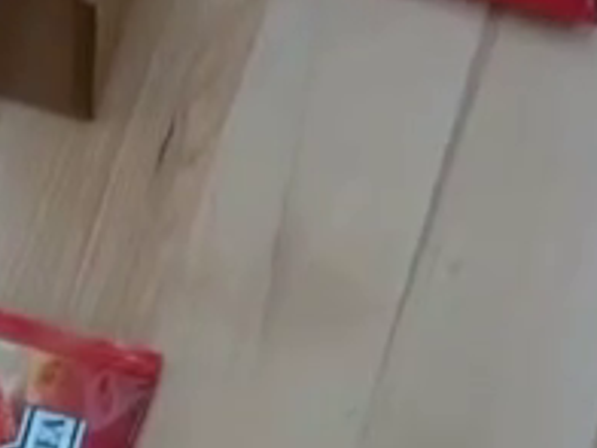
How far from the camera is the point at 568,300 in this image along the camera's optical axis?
0.689ft

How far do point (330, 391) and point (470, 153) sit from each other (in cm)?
5.7

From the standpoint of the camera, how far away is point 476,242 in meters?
0.210

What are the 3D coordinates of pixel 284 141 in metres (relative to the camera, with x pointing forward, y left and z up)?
(0.207, 0.004, 0.016)

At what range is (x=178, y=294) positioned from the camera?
19.5cm

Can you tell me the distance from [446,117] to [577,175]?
0.094 ft

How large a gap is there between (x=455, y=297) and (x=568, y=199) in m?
0.031

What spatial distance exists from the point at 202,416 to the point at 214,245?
0.112ft

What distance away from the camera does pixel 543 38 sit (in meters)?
0.224

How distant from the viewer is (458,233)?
0.209 meters

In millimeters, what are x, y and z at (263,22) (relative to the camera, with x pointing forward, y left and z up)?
(213, 8, 41)

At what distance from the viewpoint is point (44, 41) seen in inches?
6.67

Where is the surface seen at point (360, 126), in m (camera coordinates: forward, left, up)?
(0.211, -0.011, 0.019)

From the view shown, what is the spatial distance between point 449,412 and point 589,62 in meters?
0.079

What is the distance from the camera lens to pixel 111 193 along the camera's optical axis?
0.197m

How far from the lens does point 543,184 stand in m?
0.216

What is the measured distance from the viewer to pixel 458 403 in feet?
0.656
